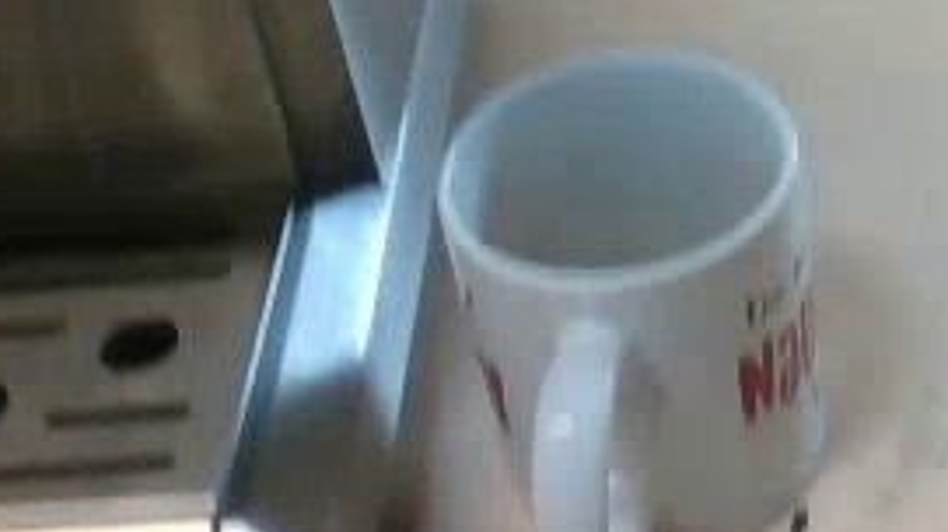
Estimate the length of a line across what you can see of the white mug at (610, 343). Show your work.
Actual size ≈ 7.9 cm
Edges: (483, 378), (815, 289)
Size in the image = √((815 − 483)² + (378 − 289)²) = 344 px
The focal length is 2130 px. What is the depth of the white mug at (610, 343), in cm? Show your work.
Distance from the camera = focal length × actual size / size in the image = 2130 × 7.9 / 344 = 48.9 cm
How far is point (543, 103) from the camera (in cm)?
50.5
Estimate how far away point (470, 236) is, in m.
0.466
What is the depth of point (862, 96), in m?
0.638
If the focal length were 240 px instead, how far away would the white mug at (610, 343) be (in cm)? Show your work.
Distance from the camera = focal length × actual size / size in the image = 240 × 7.9 / 344 = 5.5 cm
